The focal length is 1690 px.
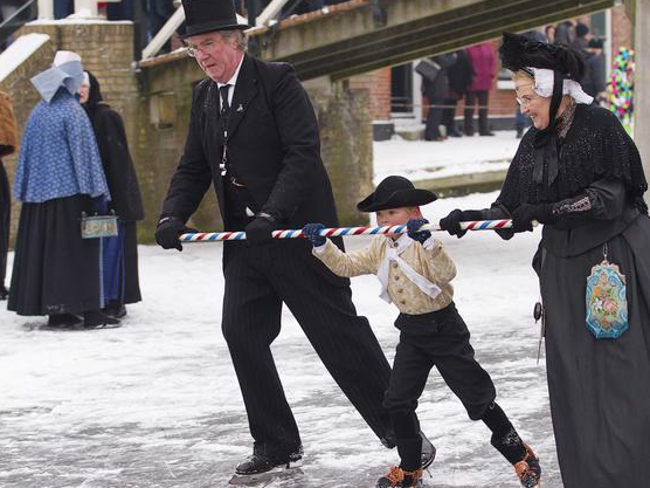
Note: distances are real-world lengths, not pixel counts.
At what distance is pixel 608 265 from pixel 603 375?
0.38 meters

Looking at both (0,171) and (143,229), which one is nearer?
(0,171)

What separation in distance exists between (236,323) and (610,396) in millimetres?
1652

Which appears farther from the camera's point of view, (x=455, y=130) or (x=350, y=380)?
(x=455, y=130)

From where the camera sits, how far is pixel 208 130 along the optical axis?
6833 mm

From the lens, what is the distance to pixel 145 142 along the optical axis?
17.2 m

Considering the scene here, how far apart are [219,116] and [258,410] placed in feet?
3.94

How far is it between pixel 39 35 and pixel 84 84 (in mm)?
4936

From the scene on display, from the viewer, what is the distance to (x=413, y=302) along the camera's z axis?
633cm

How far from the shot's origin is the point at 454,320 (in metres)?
6.36

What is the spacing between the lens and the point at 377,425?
6.74m

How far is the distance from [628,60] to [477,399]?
1766 centimetres

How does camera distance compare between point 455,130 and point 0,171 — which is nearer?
point 0,171

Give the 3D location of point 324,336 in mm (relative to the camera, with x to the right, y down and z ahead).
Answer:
(-2, 369, 6745)

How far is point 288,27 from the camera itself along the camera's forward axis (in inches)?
614

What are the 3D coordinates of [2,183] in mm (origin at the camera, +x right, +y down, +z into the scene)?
(-2476, -467, 13026)

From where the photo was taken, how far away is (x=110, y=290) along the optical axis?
11.9m

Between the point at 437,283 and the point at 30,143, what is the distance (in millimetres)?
5831

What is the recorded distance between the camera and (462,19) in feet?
51.9

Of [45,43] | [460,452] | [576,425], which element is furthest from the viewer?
[45,43]

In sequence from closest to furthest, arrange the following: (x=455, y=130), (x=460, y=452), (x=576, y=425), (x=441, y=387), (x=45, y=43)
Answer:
1. (x=576, y=425)
2. (x=460, y=452)
3. (x=441, y=387)
4. (x=45, y=43)
5. (x=455, y=130)

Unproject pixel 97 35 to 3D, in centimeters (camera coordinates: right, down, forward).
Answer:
(-222, -203, 1651)

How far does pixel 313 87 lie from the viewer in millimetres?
18151
